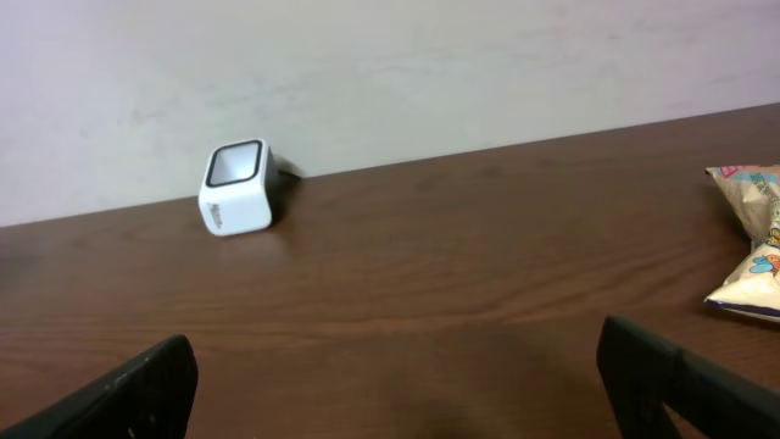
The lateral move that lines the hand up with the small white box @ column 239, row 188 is eighteen centimetres to the left.
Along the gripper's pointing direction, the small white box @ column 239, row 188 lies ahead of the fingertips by thirty-seven centimetres.
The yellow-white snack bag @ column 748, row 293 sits twenty-seven centimetres from the gripper's fingertips.
